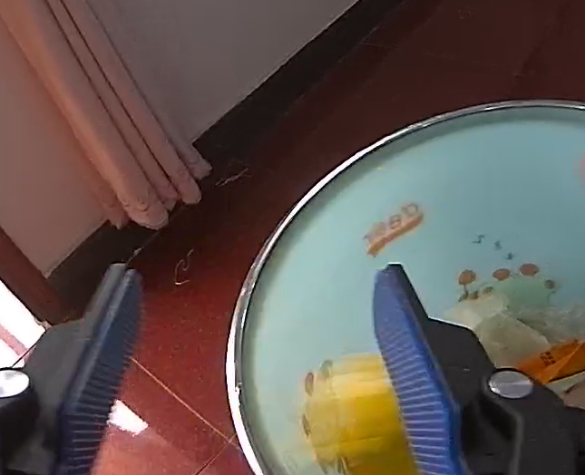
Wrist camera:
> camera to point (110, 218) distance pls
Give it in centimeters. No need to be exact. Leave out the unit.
110
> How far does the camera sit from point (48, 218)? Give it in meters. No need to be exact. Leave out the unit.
1.02
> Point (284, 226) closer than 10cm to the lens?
No.
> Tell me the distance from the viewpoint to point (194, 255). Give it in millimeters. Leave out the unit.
1170
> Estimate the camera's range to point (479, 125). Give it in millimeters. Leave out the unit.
269
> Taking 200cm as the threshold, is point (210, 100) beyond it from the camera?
No.
